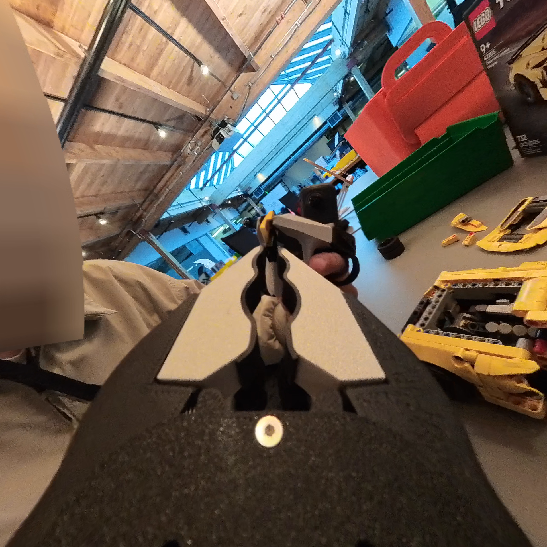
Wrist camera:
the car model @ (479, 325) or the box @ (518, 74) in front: the car model
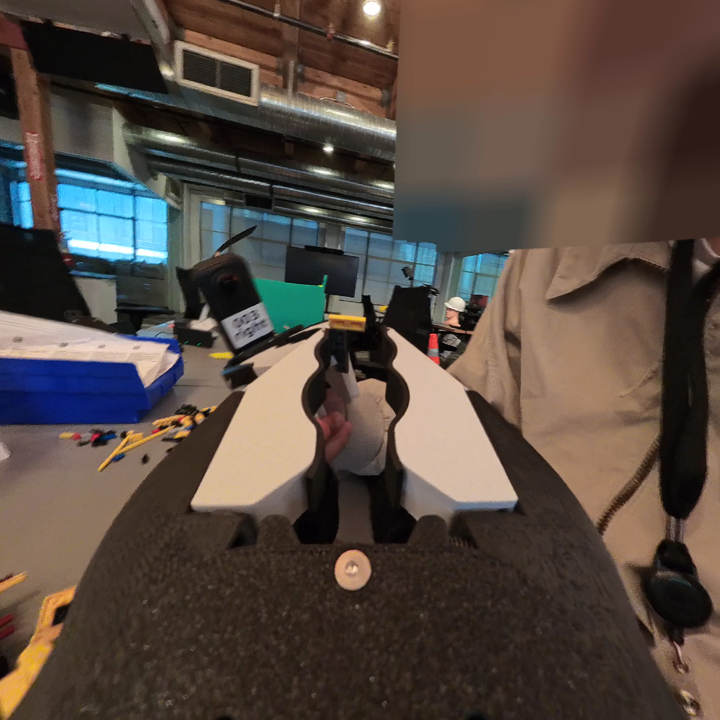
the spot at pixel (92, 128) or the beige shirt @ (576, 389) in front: the beige shirt @ (576, 389)
